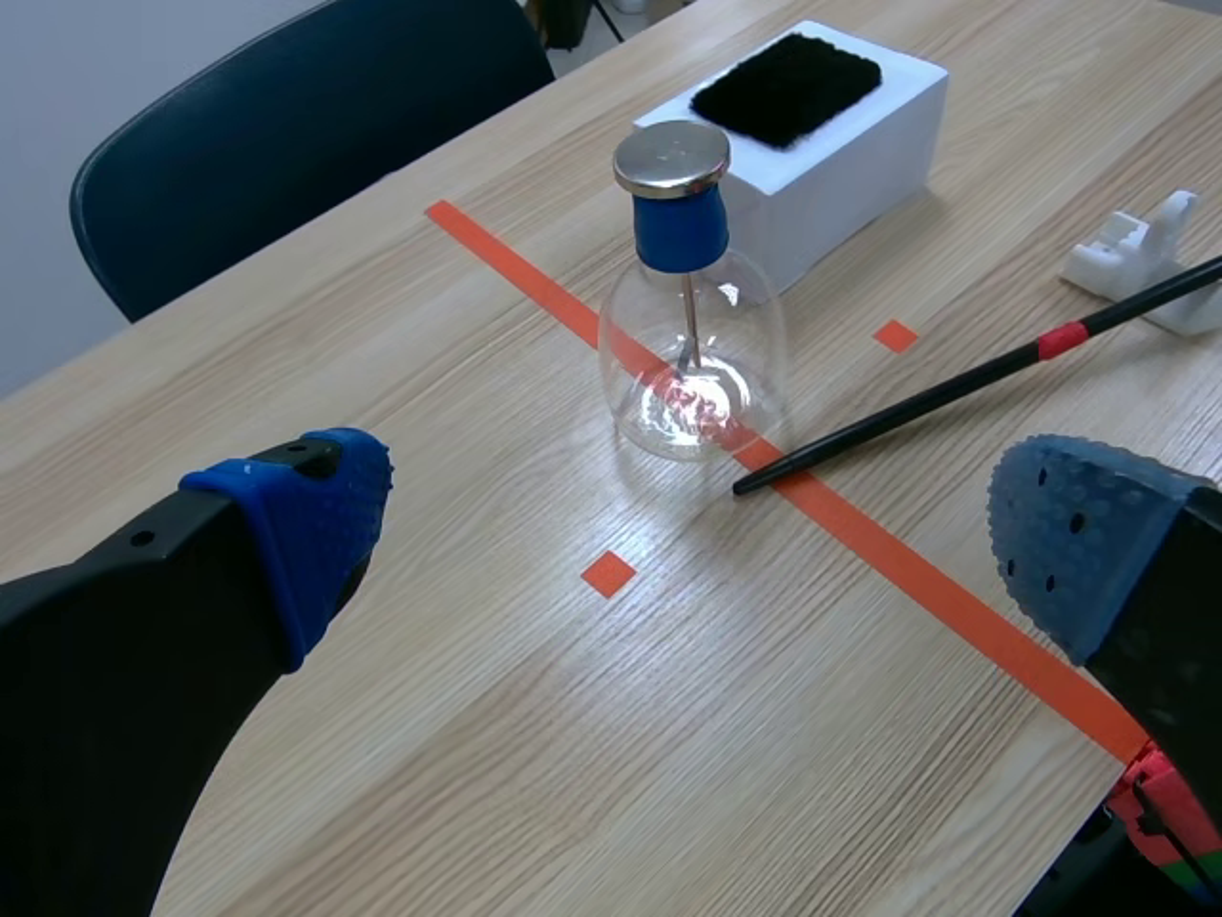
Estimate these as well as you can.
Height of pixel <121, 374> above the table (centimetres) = 0.0
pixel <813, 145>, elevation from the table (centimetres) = 7.8
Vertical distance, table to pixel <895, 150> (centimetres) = 4.8
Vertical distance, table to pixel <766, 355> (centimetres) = 5.8
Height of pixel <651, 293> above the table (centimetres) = 9.7
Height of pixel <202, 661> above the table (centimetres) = 25.7
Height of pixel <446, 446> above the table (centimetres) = 0.0
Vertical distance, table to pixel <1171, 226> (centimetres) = 5.0
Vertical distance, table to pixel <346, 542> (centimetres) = 24.3
